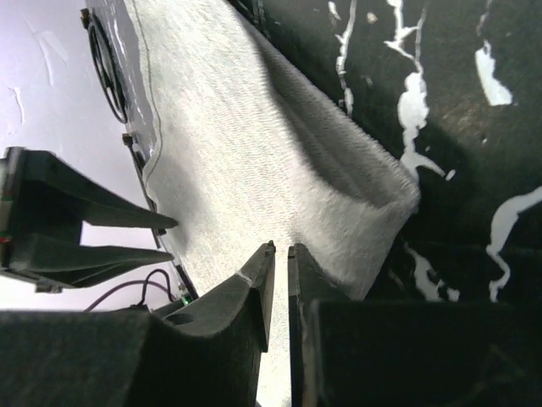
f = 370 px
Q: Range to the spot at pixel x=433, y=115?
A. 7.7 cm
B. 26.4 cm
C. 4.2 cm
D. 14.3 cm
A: A. 7.7 cm
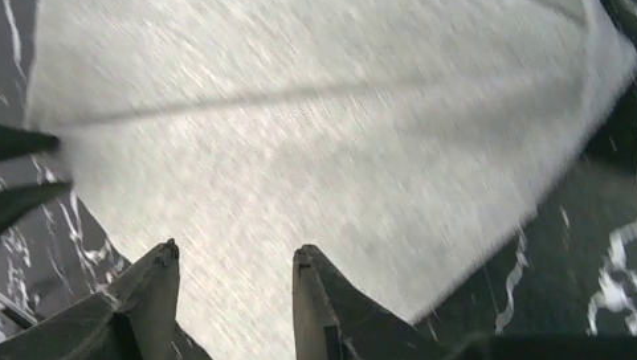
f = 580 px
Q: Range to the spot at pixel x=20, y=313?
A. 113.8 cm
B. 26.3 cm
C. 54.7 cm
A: C. 54.7 cm
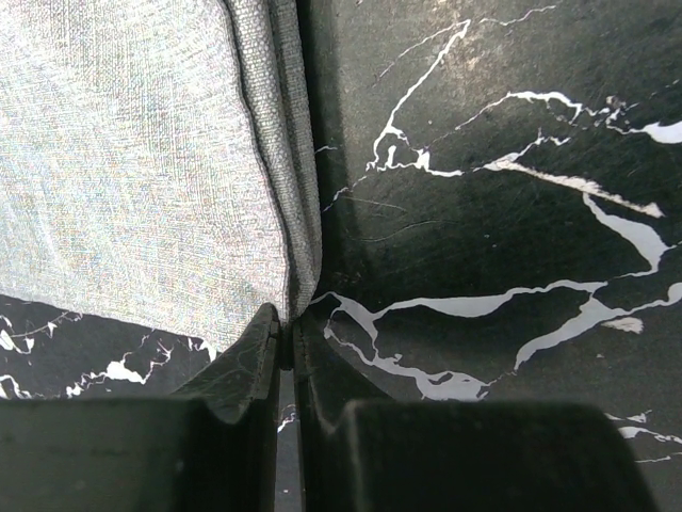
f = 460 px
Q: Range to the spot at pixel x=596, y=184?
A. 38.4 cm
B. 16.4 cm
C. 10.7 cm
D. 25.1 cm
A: C. 10.7 cm
